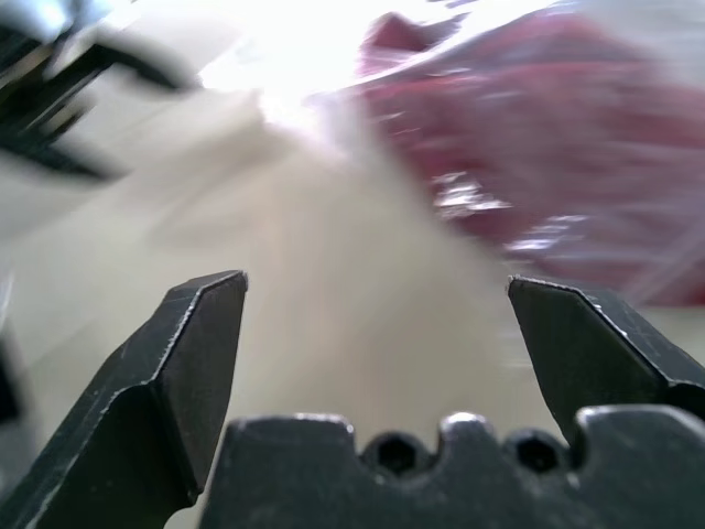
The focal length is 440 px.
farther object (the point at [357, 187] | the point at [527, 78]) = The point at [357, 187].
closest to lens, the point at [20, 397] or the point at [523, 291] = The point at [523, 291].
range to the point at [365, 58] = 26 cm.
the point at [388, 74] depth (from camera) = 23 cm.
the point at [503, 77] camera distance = 20 cm.
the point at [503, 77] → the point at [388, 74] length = 6 cm.
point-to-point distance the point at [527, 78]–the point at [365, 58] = 10 cm.
